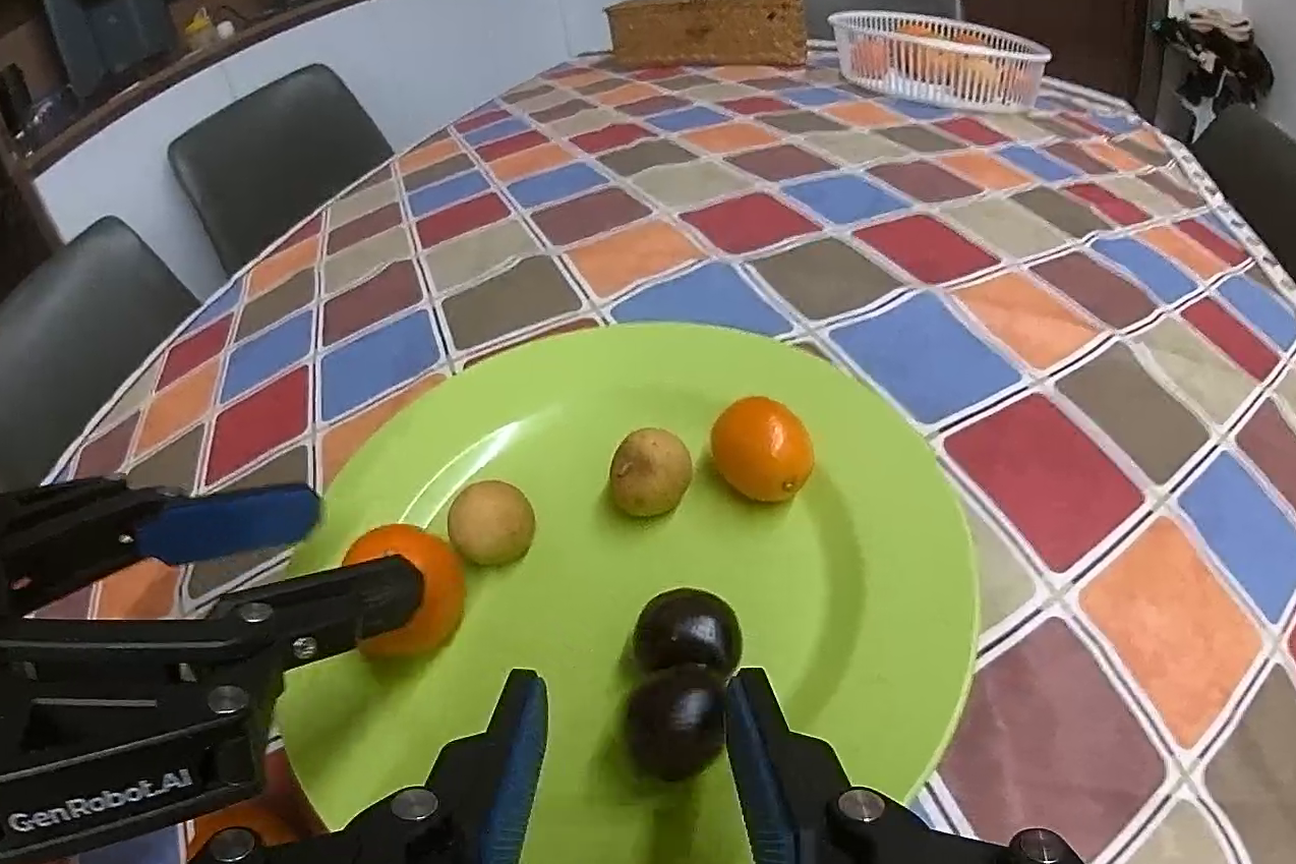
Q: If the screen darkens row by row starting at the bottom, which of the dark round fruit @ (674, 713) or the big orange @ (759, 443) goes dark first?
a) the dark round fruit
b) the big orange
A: a) the dark round fruit
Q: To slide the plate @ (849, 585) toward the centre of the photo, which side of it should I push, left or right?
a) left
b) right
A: b) right
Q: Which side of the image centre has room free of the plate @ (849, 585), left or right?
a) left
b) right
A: a) left
